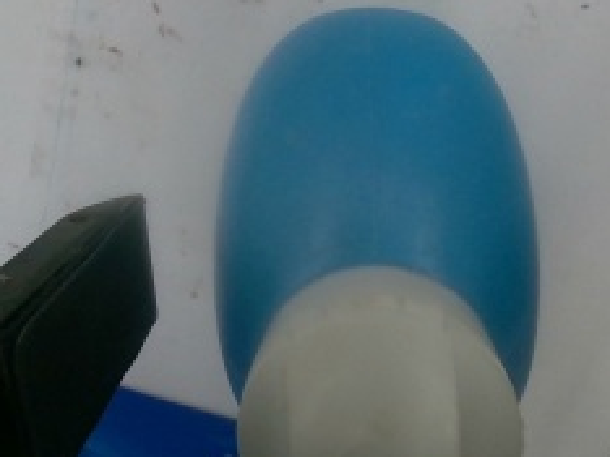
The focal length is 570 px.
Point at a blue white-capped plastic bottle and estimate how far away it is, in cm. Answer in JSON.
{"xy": [379, 267], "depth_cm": 7.3}
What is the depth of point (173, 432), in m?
0.262
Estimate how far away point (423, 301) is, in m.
0.066
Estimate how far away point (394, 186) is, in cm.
7.8
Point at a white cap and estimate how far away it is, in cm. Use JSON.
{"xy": [379, 411], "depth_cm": 5.9}
